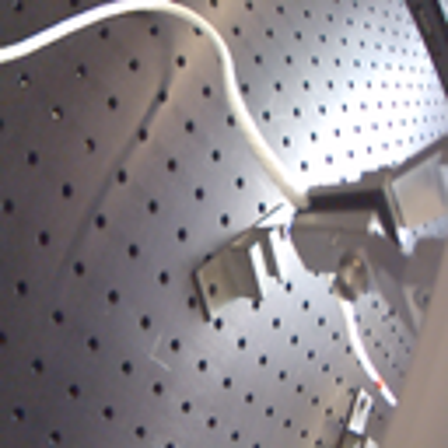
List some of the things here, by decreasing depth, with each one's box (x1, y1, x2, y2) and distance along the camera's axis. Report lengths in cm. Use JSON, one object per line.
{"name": "metal bracket", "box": [340, 388, 378, 448], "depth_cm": 33.5}
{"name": "metal bracket", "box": [196, 206, 294, 318], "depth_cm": 23.9}

